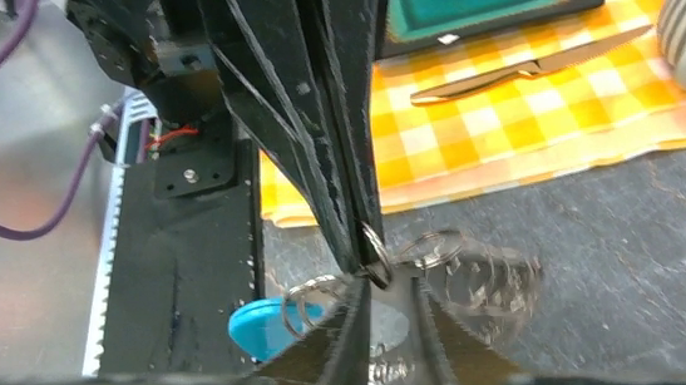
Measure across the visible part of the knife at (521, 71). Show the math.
Real size ≈ 19.4 cm
Endpoints: (413, 103), (634, 38)
Size in pixels = √((634 − 413)² + (103 − 38)²) = 230 px
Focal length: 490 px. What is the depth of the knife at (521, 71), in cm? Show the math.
Distance from the camera = focal length × real size ÷ size in pixels = 490 × 19.4 ÷ 230 = 41.3 cm
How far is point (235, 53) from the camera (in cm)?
14.8
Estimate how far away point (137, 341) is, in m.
0.345
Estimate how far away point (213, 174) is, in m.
0.404
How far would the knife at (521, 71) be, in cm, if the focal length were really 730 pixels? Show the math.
Distance from the camera = focal length × real size ÷ size in pixels = 730 × 19.4 ÷ 230 = 61.6 cm
